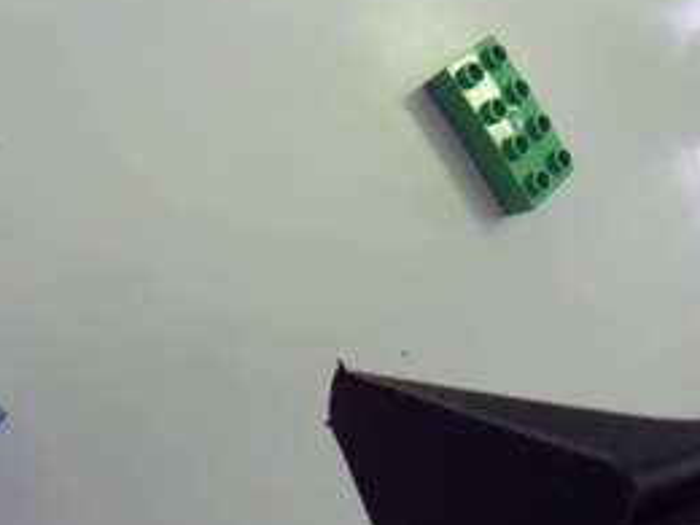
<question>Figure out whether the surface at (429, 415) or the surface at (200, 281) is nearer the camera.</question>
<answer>the surface at (429, 415)</answer>
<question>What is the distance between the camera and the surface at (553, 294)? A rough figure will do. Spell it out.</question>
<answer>two hundred fifty-six millimetres</answer>
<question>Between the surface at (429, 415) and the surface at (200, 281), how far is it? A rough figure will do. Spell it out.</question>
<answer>one hundred thirty millimetres</answer>
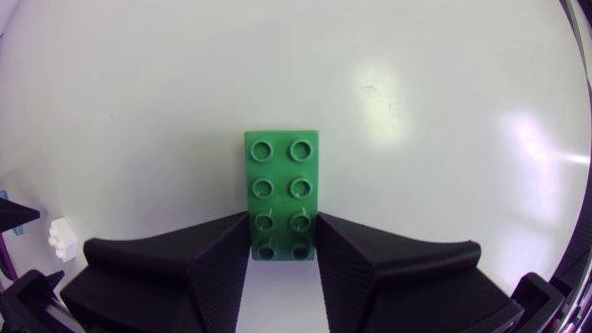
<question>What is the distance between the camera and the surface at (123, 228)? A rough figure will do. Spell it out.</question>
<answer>one hundred thirty-one millimetres</answer>
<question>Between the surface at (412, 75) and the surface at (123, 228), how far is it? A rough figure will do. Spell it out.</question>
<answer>two hundred twenty-two millimetres</answer>
